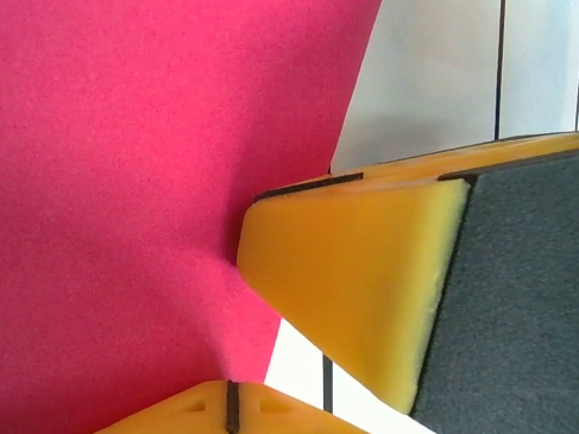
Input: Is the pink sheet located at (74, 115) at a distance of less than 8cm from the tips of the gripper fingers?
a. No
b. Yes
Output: b
